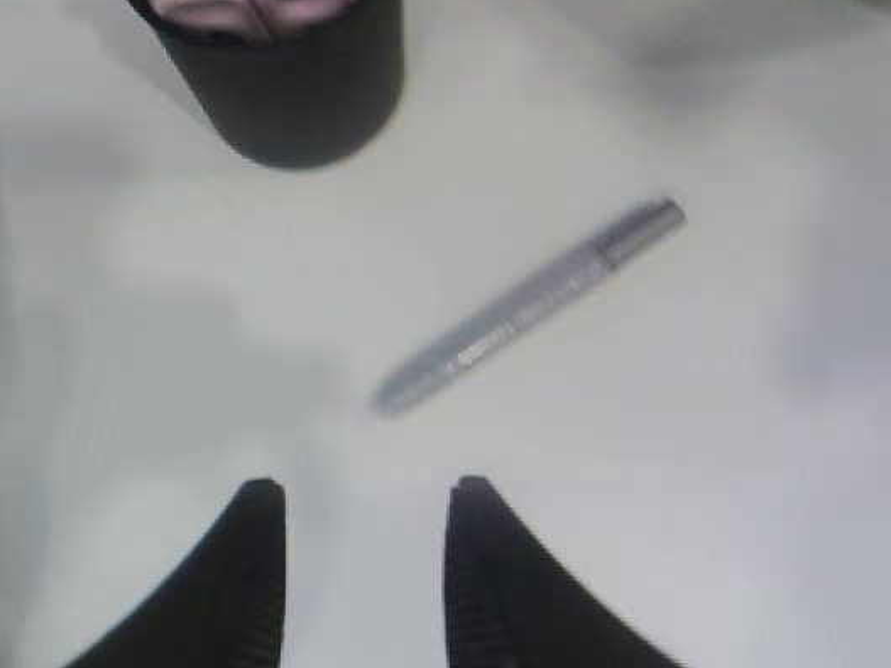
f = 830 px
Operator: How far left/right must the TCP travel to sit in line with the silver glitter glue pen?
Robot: 0.063 meters to the right
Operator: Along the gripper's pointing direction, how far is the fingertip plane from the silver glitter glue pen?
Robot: 0.182 meters
